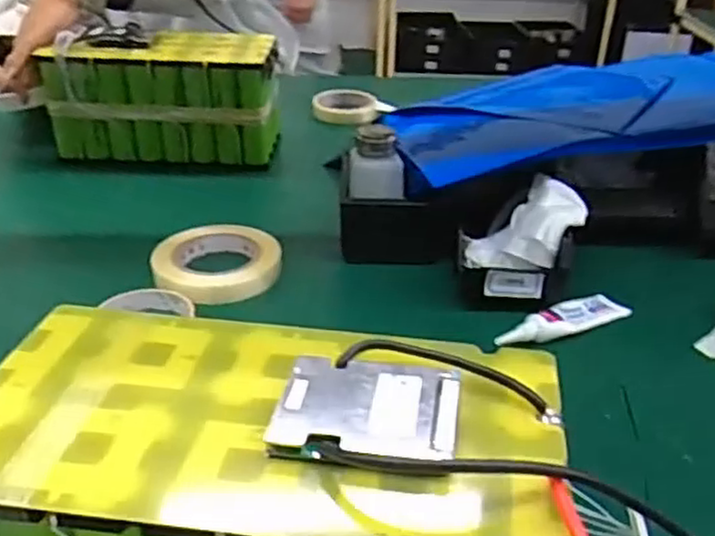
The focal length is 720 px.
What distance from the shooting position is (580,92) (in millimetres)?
788

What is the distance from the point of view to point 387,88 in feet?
4.34

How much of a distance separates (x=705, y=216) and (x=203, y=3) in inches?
27.82

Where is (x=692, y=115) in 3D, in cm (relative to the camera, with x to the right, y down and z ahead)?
(32.7, -14.9, 68.5)

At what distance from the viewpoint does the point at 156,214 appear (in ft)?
3.21

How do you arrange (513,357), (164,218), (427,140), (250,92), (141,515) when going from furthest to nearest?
1. (164,218)
2. (250,92)
3. (427,140)
4. (513,357)
5. (141,515)

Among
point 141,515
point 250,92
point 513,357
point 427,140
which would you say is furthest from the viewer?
point 250,92

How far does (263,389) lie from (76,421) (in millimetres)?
84

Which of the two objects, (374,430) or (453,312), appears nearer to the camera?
(374,430)

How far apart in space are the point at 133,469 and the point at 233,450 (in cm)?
4.1

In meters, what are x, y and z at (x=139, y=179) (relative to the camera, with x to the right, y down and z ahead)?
(-0.289, -0.118, 0.969)

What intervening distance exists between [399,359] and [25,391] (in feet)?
0.59

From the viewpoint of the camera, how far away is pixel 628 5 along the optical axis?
2380 mm

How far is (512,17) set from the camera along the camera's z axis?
2749 mm

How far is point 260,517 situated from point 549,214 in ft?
1.46

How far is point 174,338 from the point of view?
1.264ft

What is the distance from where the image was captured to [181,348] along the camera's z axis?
37.9cm

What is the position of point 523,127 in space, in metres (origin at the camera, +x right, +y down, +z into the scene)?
(0.173, -0.147, 0.739)

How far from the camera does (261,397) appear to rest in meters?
0.35

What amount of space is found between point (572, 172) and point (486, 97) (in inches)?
5.16

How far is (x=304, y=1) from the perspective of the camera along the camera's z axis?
5.541 feet

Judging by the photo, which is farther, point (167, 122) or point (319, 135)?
point (319, 135)

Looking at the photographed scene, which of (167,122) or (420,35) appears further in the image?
(420,35)
